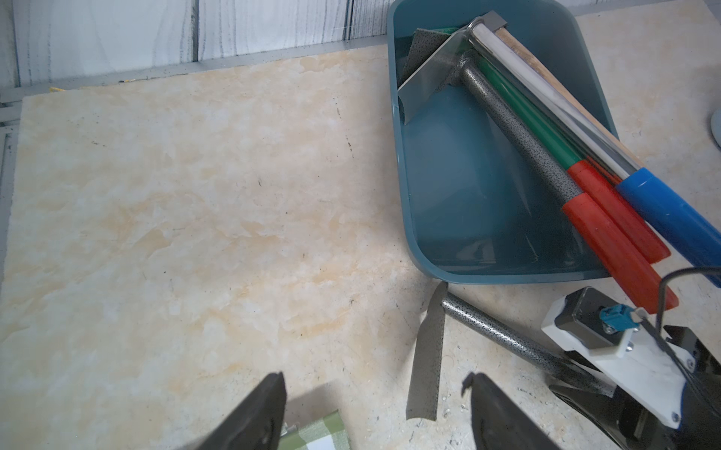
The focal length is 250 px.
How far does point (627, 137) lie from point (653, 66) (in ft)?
0.520

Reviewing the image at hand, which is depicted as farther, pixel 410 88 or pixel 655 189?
pixel 410 88

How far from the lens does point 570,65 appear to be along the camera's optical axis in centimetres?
30.7

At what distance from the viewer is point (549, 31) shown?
325 mm

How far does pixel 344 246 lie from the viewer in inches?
11.74

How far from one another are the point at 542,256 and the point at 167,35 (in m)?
0.555

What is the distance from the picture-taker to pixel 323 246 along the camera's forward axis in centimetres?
29.7

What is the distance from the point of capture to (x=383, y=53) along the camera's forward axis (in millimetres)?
380

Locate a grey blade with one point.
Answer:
[427,362]

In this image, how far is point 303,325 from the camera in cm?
27.3

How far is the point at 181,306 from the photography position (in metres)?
0.271

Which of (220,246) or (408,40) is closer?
(220,246)

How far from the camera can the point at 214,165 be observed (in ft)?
1.034

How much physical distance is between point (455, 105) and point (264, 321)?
362 millimetres

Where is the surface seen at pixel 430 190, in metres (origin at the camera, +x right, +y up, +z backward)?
(0.079, 0.058, -0.321)

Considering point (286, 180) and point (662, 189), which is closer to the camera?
point (662, 189)

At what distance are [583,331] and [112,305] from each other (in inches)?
17.13

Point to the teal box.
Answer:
(404, 174)

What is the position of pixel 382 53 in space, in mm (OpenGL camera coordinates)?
(20, 262, -380)
